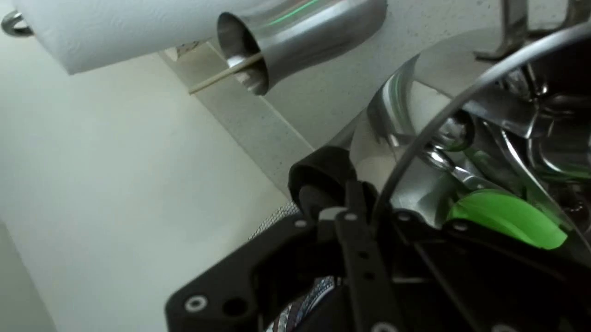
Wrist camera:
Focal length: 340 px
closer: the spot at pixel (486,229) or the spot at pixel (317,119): The spot at pixel (486,229).
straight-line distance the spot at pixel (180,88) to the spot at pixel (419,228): 0.71 m.
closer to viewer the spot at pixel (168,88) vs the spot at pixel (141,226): The spot at pixel (141,226).
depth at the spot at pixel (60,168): 0.63 m.
